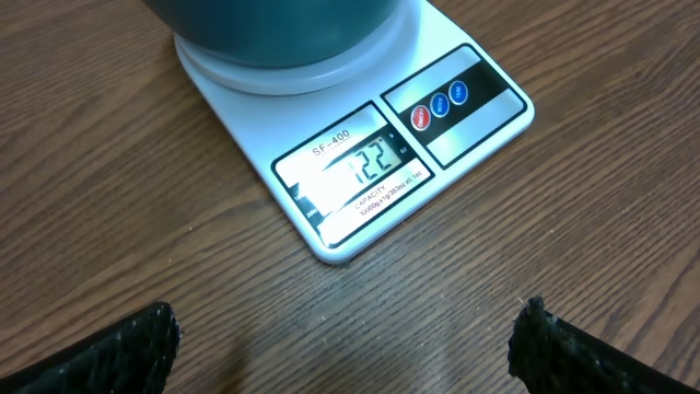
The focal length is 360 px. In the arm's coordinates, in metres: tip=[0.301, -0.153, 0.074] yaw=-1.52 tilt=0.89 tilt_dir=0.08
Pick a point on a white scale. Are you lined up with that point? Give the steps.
White scale: at (363, 127)
Spot straight below the gripper: (354, 340)
Gap right in the picture: about 0.005 m
Gap up in the picture: about 0.106 m
Picture right, in the arm's axes = (cos(yaw), sin(yaw)) = (cos(-1.52), sin(-1.52)) = (0.051, -0.999)
Picture up, in the arm's axes = (-sin(yaw), cos(yaw)) = (0.999, 0.051)
Move = gap right * picture right + gap up * picture up = 0.005 * (0.051, -0.999) + 0.106 * (0.999, 0.051) = (0.106, 0.000) m
Target = tip + move = (0.301, -0.153) + (0.106, 0.000) = (0.407, -0.153) m
Distance to move = sqrt(0.106^2 + 0.000^2) = 0.106 m
Lined up (within 0.02 m)? 0.106 >= 0.02, so no
